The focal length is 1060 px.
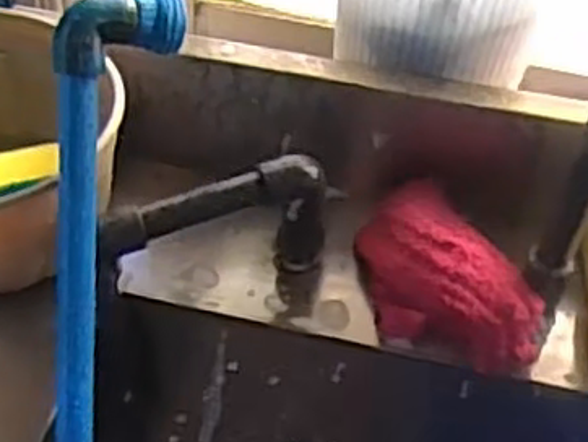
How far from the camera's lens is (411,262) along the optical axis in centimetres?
64.1

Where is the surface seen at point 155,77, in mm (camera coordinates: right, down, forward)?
(-91, -94, 690)

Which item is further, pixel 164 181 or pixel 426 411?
pixel 426 411

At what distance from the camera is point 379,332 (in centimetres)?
66.2

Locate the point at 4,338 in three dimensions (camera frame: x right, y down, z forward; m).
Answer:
(-0.176, 0.072, 0.642)

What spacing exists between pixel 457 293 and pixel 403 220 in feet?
0.181

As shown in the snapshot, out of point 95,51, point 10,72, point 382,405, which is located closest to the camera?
point 95,51

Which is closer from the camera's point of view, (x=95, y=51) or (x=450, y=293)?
(x=95, y=51)

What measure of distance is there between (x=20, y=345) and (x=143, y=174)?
0.142m

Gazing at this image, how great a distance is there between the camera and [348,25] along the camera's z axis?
2.244 feet

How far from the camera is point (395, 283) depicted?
64.4 cm

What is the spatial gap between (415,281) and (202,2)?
0.302m

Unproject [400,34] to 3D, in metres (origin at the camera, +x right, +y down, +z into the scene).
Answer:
(0.064, -0.112, 0.639)

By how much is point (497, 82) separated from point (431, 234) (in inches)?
4.37

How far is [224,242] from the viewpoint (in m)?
0.729

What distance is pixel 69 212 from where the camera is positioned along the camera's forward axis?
0.561 meters

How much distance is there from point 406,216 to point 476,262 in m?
0.049

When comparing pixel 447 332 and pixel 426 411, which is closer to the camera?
pixel 447 332

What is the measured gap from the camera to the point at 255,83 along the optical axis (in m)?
0.664

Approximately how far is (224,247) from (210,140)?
76mm

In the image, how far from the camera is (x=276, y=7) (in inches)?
32.24

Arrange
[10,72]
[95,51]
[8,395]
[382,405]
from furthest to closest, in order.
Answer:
[382,405] > [10,72] > [8,395] > [95,51]

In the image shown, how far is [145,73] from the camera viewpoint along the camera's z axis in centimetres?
68.9
